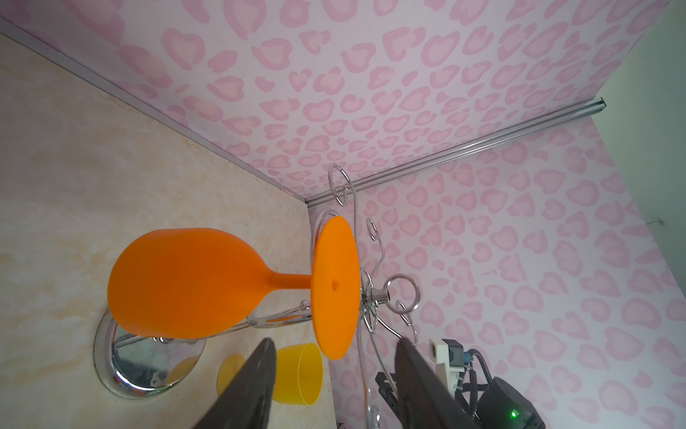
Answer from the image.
* **range to the spot at pixel (316, 103):** 53 cm
* **range to the spot at pixel (99, 289):** 30 cm
* **range to the spot at pixel (429, 265):** 80 cm
* **range to the spot at pixel (439, 55):** 48 cm
